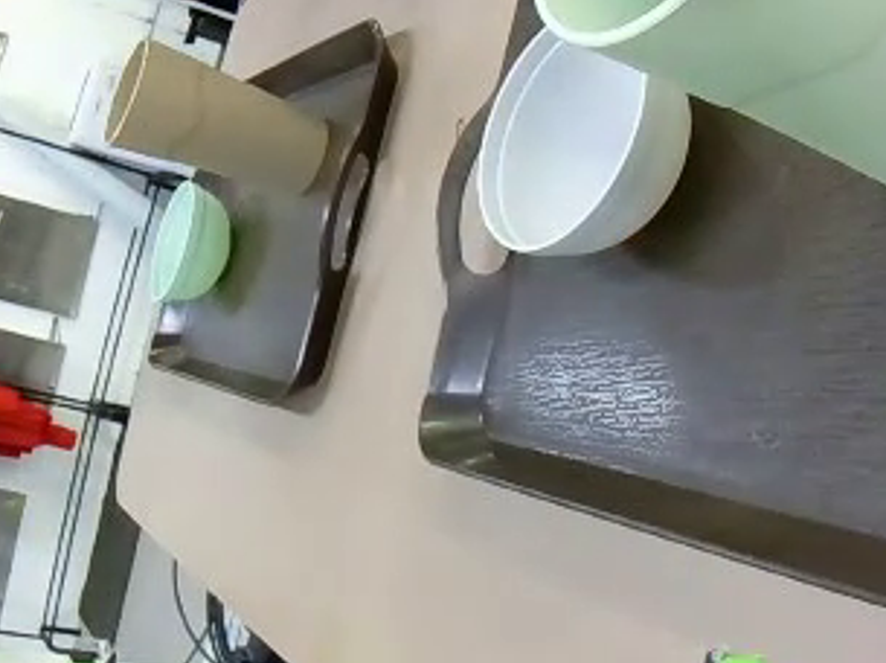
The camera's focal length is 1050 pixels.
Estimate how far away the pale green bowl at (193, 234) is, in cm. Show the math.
Real size ≈ 10.3 cm
Edges: (174, 302), (211, 191)
Size in the image = √((211 − 174)² + (302 − 191)²) = 117 px
Depth = focal length × real size ÷ size in the image = 1050 × 10.3 ÷ 117 = 92.4 cm
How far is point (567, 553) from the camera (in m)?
0.46
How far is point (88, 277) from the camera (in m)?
4.35
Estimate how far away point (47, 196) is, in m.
4.20
